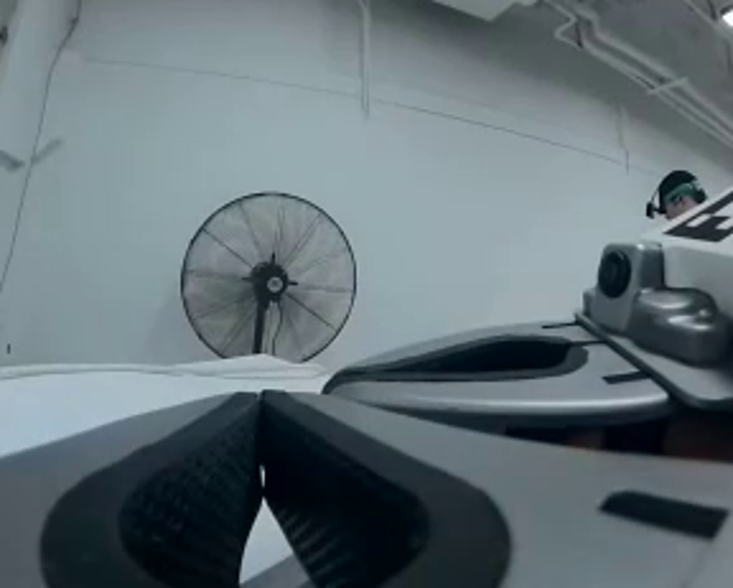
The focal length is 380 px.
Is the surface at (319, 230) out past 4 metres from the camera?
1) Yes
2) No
2)
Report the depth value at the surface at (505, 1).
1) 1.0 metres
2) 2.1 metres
2)
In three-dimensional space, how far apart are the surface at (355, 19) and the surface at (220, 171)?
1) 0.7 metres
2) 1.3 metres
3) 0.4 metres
2)
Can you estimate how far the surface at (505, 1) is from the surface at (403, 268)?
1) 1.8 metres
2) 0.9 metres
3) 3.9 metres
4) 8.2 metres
1)
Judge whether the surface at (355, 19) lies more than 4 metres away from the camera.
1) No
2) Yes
1)
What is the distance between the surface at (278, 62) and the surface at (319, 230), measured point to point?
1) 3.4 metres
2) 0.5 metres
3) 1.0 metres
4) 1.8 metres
3)
